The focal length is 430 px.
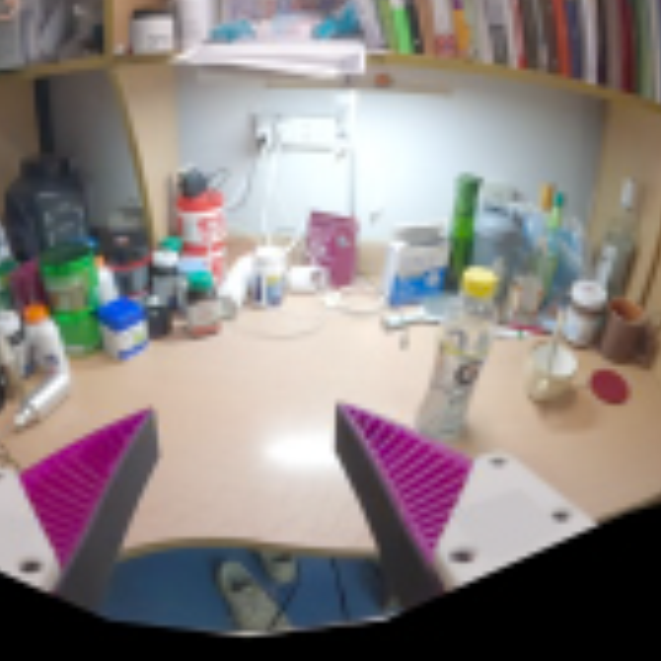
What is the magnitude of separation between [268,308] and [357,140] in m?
0.438

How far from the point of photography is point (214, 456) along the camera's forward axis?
528 mm

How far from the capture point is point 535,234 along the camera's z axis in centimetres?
75.9

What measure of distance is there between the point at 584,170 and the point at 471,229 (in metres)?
0.448

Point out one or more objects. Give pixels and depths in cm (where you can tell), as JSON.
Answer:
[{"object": "wooden shelf", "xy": [525, 81]}, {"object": "green-lidded tub", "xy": [76, 293], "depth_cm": 58.5}, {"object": "light wooden bench", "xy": [249, 387], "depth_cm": 65.0}, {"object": "green bottle", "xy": [461, 224], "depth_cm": 82.8}, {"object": "clear bottle", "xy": [619, 254]}, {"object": "blue-capped jar", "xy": [125, 323], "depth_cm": 63.1}]

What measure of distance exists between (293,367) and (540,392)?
407mm

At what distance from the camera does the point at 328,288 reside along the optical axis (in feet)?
2.978

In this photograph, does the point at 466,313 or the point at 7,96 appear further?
the point at 7,96

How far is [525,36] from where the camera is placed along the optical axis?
0.517m

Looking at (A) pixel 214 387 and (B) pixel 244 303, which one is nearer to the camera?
(A) pixel 214 387

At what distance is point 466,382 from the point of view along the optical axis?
20.82 inches

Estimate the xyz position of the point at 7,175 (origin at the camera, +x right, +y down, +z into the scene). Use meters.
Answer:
(-0.706, -0.317, 0.707)

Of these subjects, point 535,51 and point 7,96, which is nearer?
point 535,51

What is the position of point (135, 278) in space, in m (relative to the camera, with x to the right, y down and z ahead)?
(-0.363, -0.089, 0.746)

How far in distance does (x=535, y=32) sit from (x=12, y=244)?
1087 mm

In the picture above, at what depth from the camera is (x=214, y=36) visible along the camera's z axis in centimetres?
53.3

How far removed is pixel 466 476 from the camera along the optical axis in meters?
0.104

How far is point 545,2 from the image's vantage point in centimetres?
48.1
